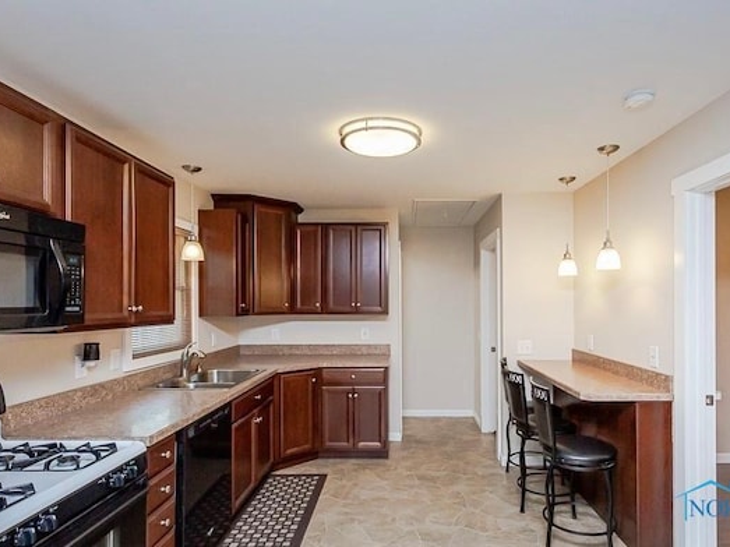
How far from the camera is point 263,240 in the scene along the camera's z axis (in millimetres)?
4567

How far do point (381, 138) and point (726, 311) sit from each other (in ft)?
11.6

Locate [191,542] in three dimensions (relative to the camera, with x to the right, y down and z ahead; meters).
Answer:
(-0.86, 1.34, 2.59)

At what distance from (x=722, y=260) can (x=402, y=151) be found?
128 inches

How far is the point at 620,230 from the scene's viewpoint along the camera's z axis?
11.0 feet

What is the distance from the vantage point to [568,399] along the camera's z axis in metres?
3.59

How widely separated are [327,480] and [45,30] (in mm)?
3420

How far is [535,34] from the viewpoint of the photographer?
68.8 inches

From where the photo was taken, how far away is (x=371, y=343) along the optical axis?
5.17 meters

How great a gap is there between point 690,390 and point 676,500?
619 mm

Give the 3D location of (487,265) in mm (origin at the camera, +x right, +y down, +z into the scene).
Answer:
(1318, -82, 5424)

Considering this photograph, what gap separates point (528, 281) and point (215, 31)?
10.6ft

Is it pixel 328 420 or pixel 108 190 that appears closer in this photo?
pixel 108 190

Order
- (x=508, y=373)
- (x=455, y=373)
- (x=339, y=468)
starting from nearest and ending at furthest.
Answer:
1. (x=508, y=373)
2. (x=339, y=468)
3. (x=455, y=373)

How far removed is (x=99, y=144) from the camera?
237 cm

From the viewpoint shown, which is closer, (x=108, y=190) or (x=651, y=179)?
(x=108, y=190)

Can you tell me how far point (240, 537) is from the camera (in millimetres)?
3083

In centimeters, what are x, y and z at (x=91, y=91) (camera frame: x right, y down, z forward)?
(-120, -80, 230)

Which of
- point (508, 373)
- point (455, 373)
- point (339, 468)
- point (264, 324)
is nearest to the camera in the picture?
point (508, 373)

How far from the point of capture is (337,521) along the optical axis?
330 cm

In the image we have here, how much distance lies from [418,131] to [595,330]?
2121 millimetres

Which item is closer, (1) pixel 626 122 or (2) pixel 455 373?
(1) pixel 626 122

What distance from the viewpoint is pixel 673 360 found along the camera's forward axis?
2.68m
